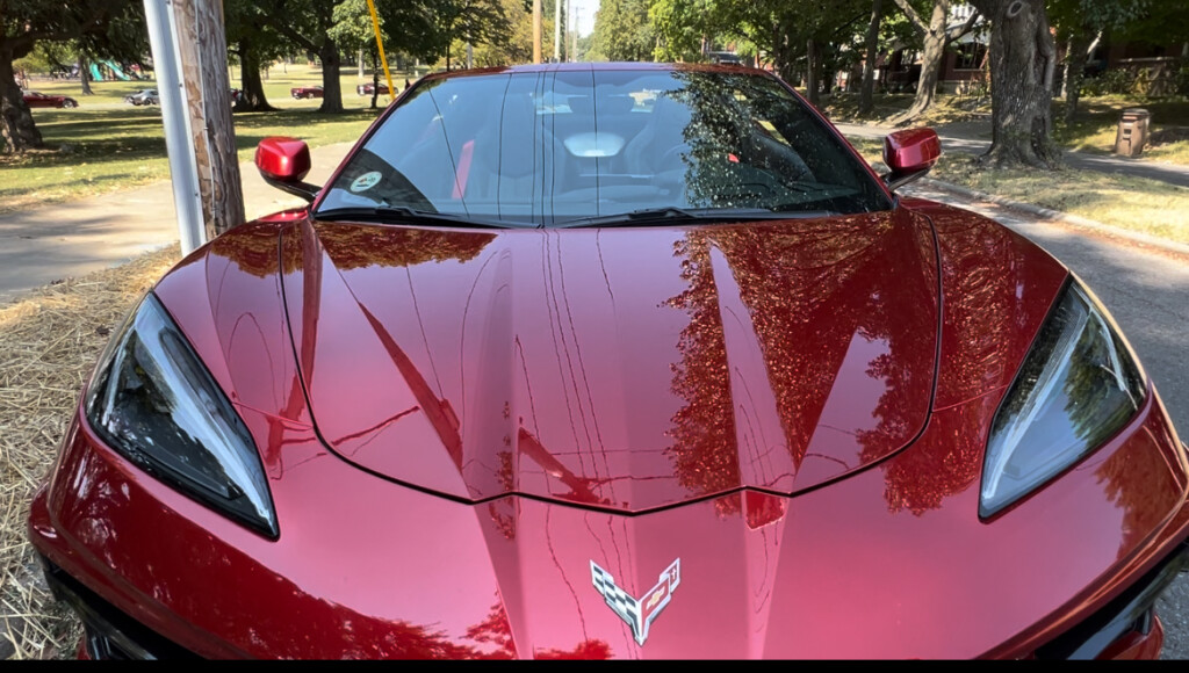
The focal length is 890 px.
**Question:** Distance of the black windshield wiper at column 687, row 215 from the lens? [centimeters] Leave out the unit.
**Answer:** 207.7

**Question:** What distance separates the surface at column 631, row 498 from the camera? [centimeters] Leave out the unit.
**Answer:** 122.9

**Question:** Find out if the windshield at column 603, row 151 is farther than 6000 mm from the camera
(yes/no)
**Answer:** no

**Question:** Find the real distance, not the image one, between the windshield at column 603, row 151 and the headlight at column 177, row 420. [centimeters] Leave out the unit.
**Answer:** 132.6

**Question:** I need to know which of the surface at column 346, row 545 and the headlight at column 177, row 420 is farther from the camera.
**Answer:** headlight at column 177, row 420

